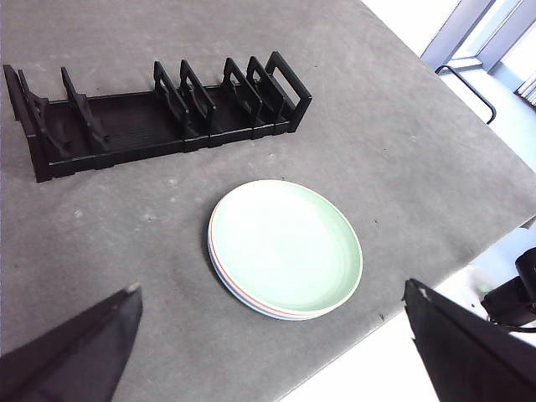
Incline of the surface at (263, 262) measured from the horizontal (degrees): 3
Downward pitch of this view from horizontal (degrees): 49
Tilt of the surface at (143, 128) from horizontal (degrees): 1
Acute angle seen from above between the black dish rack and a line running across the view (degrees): 33
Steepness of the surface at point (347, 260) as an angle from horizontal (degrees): 20
